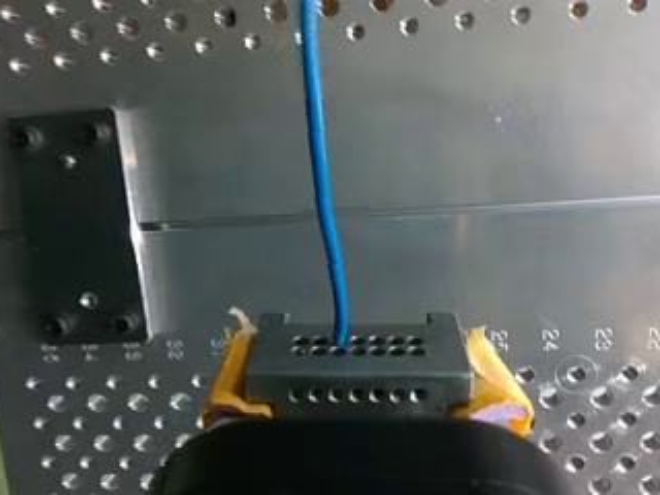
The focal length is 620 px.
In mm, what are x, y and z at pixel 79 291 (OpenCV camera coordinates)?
(-109, 19, 273)

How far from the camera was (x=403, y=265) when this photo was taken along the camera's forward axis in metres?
0.25

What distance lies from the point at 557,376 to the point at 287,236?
0.12 meters

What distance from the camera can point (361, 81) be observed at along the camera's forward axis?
241 millimetres

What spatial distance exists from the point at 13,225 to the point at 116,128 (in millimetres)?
68

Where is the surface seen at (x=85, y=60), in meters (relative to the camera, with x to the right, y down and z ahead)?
(-0.098, -0.075, 0.257)

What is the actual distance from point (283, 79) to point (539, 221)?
114mm

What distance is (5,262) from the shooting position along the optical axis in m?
0.28

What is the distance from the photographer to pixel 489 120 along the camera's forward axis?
0.773 ft

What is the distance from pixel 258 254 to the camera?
0.26 m

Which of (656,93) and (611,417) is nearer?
(656,93)

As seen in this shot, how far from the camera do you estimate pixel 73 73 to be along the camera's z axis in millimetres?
259

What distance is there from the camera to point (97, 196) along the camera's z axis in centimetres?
26.3

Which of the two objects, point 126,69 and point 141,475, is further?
point 141,475

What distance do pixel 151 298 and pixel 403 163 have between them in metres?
0.12

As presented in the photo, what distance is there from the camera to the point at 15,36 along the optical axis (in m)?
0.26

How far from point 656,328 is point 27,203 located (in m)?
0.26

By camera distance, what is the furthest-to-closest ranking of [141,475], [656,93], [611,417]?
[141,475] > [611,417] > [656,93]

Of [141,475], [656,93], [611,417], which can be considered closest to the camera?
[656,93]

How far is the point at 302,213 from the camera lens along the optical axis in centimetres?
25.5

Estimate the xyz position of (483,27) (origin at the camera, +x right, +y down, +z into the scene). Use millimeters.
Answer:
(57, -81, 230)

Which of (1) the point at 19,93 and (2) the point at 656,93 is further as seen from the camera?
(1) the point at 19,93

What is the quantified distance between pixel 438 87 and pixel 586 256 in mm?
87
